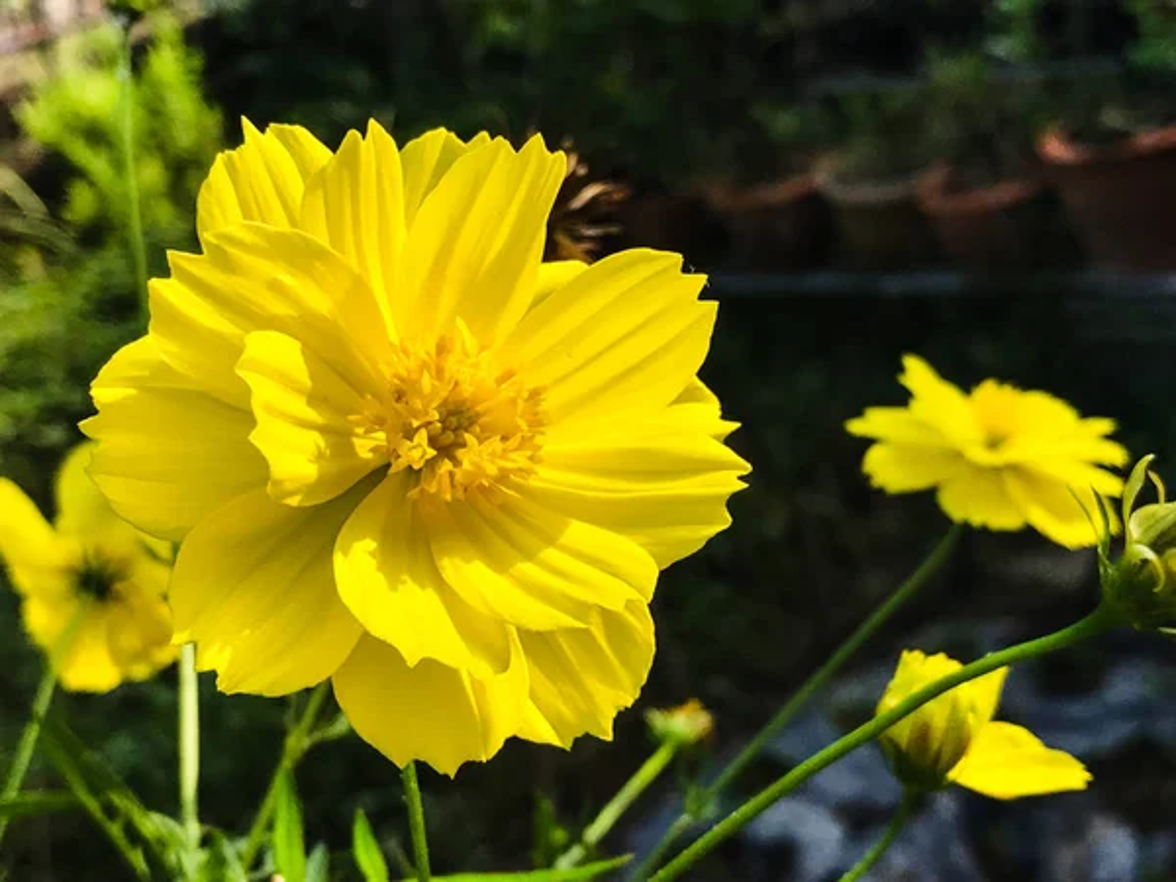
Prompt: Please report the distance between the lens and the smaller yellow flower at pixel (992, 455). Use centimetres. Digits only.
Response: 28

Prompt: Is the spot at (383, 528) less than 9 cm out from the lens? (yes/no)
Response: no

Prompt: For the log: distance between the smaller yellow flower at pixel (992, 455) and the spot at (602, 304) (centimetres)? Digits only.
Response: 9

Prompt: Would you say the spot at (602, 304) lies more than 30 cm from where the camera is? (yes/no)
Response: no

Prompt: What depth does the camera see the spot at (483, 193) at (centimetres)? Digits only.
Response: 21

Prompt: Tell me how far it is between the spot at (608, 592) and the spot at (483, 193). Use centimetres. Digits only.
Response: 5

